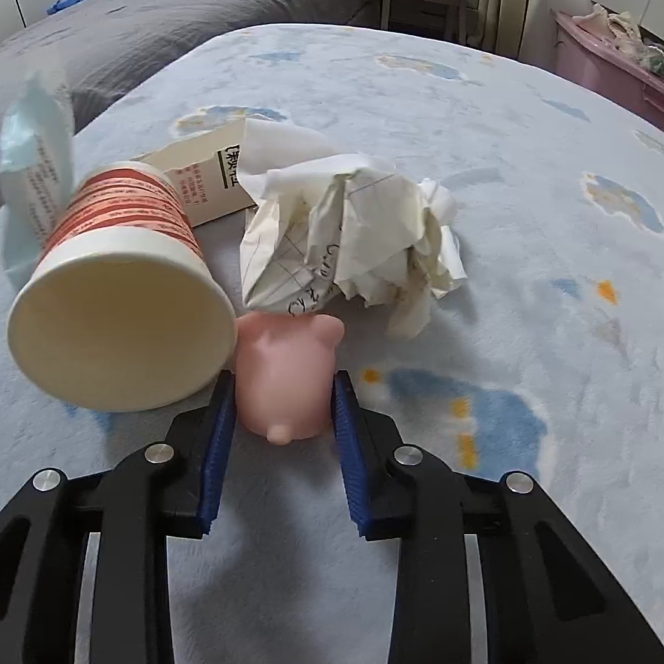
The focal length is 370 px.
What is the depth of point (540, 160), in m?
0.20
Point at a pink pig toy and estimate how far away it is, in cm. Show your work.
Position in the image: (285, 357)
Edges: (285, 443), (290, 316)
Size in pixels = sqrt((290 - 285)**2 + (443 - 316)**2) = 127 px
Physical size ~ 3.9 cm
Distance = focal length * physical size / size in pixels = 370 * 3.9 / 127 = 11.4 cm
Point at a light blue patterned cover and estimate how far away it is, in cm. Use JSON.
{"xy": [595, 357], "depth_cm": 12.2}
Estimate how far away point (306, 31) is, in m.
0.38
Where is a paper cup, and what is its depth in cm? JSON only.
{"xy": [153, 318], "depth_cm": 9.8}
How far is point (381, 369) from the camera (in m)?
0.13
